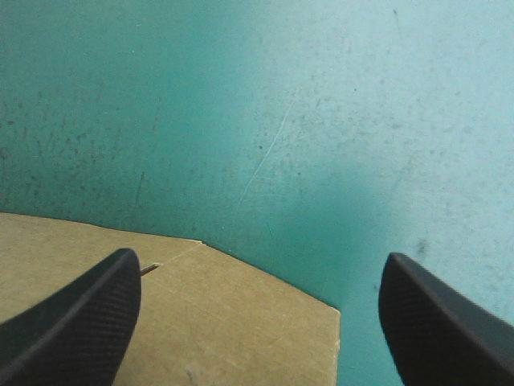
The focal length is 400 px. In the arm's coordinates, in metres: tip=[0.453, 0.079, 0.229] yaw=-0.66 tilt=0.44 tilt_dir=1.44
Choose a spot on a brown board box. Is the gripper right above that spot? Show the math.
Brown board box: at (284, 342)
Where the gripper would land: (308, 227)
Offset right in the image ≈ -0.002 m
Offset up in the image ≈ -0.046 m
Image right, in the arm's axes = (cos(yaw), sin(yaw)) = (cos(-0.66), sin(-0.66)) = (0.790, -0.613)
Image up, in the arm's axes = (-sin(yaw), cos(yaw)) = (0.613, 0.790)
Move = offset right * image right + offset up * image up = -0.002 * (0.790, -0.613) + (-0.046) * (0.613, 0.790) = (-0.030, -0.035) m
New position = tip + move = (0.453, 0.079) + (-0.030, -0.035) = (0.423, 0.044) m
Distance to move = sqrt((-0.030)^2 + (-0.035)^2) = 0.046 m
Lined up (within 0.02 m)? 0.046 >= 0.02, so no
